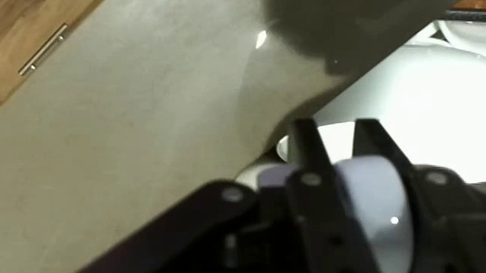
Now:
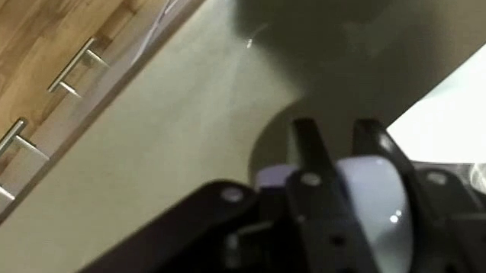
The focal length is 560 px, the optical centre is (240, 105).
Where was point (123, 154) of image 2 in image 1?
[7, 161]
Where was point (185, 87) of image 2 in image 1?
[64, 102]
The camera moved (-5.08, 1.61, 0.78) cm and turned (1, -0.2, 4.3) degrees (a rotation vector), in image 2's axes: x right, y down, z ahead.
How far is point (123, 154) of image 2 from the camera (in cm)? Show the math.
Same point in image 1: (7, 161)
Lens distortion: small
With the camera's turn undone = (7, 161) rotated by (-1, 0.2, -4.3) degrees = (14, 188)
Shift in x = 14 - 123 = -109 px
Pixels from centre = 14 - 240 = -226 px
Depth = (focal length * move right - pixels from centre * move ahead) / shift = (560 * (-5.08) - (-226) * 0.78) / (-109) = (-2844.8 - (-176.28)) / (-109) = -2668.52 / (-109) = 24.5 cm
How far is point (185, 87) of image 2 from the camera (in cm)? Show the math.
Same point in image 1: (64, 102)
Lens distortion: small
With the camera's turn undone = (64, 102) rotated by (-1, 0.2, -4.3) degrees = (67, 125)
Shift in x = 67 - 185 = -118 px
Pixels from centre = 67 - 240 = -173 px
Depth = (focal length * move right - pixels from centre * move ahead) / shift = (560 * (-5.08) - (-173) * 0.78) / (-118) = (-2844.8 - (-134.94)) / (-118) = -2709.86 / (-118) = 23.0 cm
